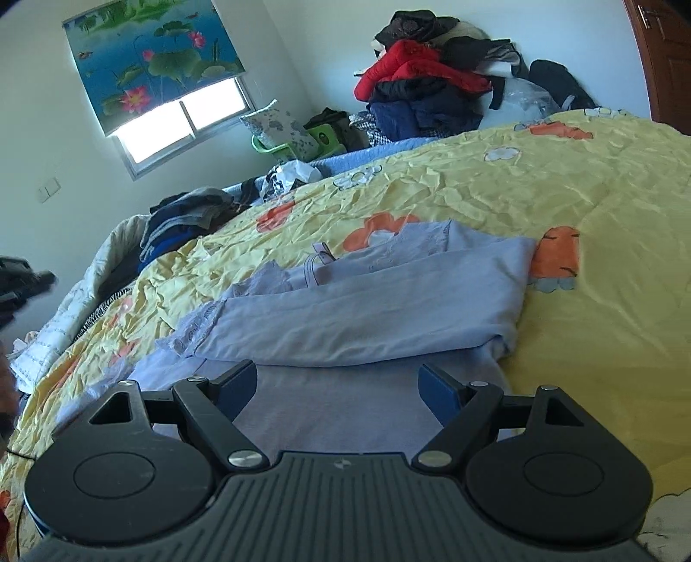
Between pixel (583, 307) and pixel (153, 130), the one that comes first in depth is pixel (583, 307).
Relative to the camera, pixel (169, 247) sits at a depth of 29.6 inches.
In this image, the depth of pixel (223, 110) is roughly 83.7 inches.
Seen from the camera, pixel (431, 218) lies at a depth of 14.1 inches.
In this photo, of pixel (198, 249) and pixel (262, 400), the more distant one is pixel (198, 249).
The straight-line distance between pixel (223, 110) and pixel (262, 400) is 100.6 inches.
